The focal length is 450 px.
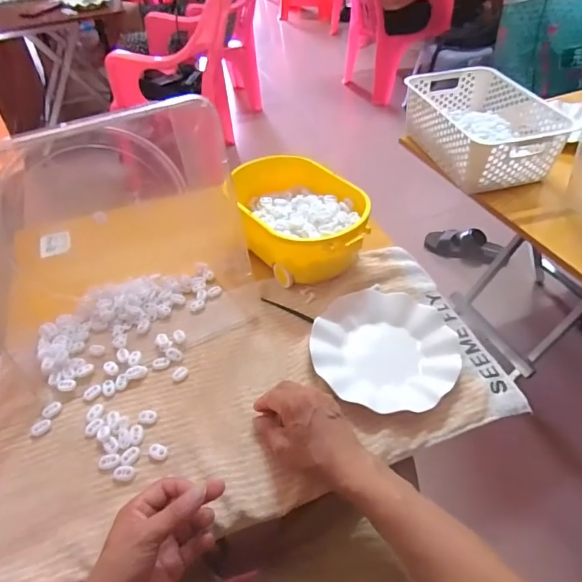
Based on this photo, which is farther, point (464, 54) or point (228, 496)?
point (464, 54)

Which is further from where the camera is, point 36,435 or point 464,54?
point 464,54

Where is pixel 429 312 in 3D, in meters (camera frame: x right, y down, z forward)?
(0.188, 0.029, 0.613)

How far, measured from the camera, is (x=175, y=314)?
0.648 m

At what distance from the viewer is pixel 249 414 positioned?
533mm

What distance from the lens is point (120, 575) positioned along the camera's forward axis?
359mm

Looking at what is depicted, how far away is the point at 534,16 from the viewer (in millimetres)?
1545

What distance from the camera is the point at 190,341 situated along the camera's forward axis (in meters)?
0.607

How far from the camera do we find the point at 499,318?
1.436m

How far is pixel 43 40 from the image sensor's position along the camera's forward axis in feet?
6.438

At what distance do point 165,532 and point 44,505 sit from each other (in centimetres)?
17.0

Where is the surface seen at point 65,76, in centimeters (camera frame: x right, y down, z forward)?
(-99.5, -94.9, 199.9)

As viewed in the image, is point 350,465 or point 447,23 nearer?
point 350,465

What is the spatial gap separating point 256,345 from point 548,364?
81.9cm

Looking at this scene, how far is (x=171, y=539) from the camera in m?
0.429

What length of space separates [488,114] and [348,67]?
1.773 meters

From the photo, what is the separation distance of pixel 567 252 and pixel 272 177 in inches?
19.31

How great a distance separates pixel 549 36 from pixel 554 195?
1.087 meters

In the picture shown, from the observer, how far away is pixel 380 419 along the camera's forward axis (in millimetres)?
531

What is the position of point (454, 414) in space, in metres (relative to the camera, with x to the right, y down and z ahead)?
(0.193, 0.145, 0.533)

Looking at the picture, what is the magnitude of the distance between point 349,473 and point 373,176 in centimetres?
191.0

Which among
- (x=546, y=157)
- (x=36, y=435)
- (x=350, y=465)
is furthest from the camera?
(x=546, y=157)

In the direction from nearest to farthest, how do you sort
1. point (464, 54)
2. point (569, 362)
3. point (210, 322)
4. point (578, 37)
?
point (210, 322)
point (569, 362)
point (578, 37)
point (464, 54)
